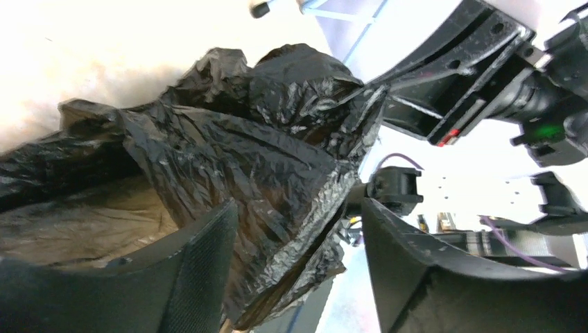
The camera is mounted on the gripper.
What is the current distance between the fingertips and the bagged bin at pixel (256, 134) in centimeters? Reply in plain English.
I'd put it at 6.0 cm.

